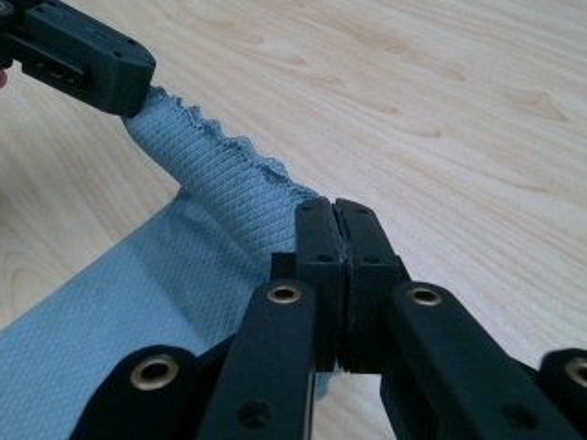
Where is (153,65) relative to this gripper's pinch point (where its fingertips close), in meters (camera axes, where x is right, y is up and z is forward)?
(-0.061, 0.063, 0.032)

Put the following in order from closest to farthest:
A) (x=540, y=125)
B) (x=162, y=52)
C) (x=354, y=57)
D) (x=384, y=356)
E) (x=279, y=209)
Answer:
1. (x=384, y=356)
2. (x=279, y=209)
3. (x=540, y=125)
4. (x=354, y=57)
5. (x=162, y=52)

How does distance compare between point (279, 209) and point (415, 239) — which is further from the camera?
point (415, 239)

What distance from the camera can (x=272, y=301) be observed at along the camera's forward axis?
0.07m

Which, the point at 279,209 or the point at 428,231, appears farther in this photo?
the point at 428,231

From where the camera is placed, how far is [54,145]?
0.856ft

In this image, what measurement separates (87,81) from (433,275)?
16.1cm

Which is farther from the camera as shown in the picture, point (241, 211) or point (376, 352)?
point (241, 211)

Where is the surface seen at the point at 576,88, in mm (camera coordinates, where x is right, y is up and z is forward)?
(183, 85, 253)

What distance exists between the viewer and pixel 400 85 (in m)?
0.27

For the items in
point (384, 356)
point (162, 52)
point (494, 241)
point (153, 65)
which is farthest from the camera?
point (162, 52)

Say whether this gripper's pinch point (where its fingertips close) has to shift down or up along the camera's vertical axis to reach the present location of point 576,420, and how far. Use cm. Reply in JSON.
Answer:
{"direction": "down", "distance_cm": 2.0}

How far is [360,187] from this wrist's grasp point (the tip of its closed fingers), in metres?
0.11

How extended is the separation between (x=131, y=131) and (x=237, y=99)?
0.13 meters

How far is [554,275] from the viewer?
176mm

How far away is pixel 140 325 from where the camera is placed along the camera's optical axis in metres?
0.18

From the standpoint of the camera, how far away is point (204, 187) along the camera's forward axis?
133 millimetres

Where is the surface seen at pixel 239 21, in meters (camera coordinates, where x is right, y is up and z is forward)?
(-0.047, 0.172, 0.345)

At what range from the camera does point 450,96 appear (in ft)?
0.85

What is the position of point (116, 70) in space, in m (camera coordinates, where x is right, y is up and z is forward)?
(-0.061, 0.052, 0.138)

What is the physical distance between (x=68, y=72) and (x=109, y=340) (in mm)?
111

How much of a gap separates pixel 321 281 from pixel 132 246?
0.15 m

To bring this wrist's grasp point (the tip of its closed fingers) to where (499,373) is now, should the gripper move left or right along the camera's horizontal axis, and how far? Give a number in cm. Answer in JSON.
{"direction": "right", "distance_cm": 1.8}

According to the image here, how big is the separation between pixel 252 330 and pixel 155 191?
18.4 cm

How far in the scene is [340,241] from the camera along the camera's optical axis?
90 mm

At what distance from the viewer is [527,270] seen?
17.9 centimetres

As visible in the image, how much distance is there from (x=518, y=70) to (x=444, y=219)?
0.15 m
